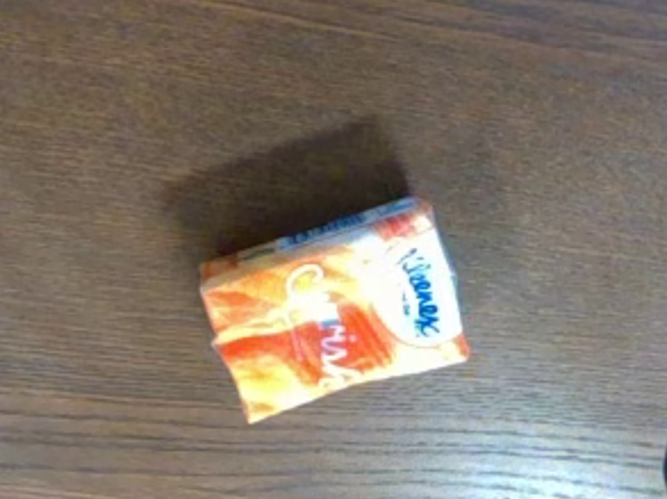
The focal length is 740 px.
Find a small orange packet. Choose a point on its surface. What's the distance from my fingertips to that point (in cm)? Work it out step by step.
Where the fingertips would meet: at (303, 440), depth ≈ 9.5 cm
Small orange packet: at (333, 306), depth ≈ 22.7 cm
Ahead = object depth - fingertip depth = 22.7 - 9.5 = 13.2 cm
Right of the fingertips ≈ 0.8 cm
Down from the fingertips ≈ 0.5 cm
Straight-line distance = sqrt(ahead^2 + right^2 + down^2) = sqrt(13.2^2 + 0.8^2 + 0.5^2) = 13.2 cm
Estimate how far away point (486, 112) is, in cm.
24.7
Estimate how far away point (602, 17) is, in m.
0.24
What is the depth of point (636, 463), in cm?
27.7
